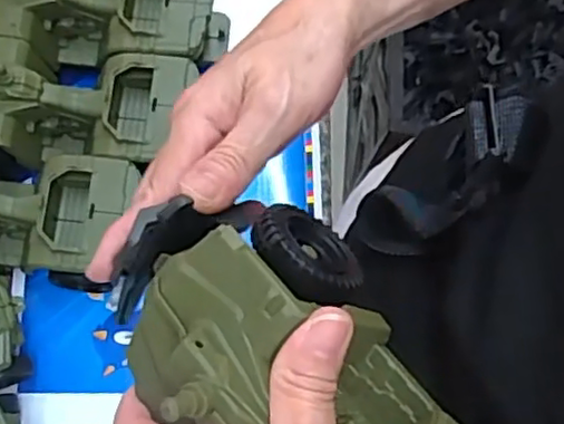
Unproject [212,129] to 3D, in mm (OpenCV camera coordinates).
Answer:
(-28, -33, 290)

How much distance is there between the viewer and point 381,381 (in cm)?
25.3

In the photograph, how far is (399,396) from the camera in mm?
249

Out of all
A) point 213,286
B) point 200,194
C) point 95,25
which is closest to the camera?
point 213,286

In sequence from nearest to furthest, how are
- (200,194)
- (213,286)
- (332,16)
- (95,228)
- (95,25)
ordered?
(213,286)
(200,194)
(332,16)
(95,228)
(95,25)

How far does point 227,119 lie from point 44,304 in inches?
10.47

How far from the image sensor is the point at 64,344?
0.480 meters

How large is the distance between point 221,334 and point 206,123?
0.094m

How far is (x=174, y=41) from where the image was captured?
19.33 inches

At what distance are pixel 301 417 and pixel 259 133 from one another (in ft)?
0.382

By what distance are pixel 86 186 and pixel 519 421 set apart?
0.326 meters

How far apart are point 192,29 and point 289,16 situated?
0.216 m

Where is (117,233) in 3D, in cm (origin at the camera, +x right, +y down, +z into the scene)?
(-6.6, 0.9, 28.2)

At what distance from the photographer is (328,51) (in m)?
0.294

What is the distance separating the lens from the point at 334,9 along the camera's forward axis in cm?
30.1

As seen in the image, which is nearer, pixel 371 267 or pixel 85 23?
pixel 371 267

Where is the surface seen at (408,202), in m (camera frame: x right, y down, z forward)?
(0.057, -0.004, 0.332)

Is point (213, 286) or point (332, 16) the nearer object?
point (213, 286)

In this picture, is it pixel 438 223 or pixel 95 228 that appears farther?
pixel 95 228

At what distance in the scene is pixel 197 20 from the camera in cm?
49.8

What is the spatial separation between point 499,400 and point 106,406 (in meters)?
0.306

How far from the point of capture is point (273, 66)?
11.13 inches

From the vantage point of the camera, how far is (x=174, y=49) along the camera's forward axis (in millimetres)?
491
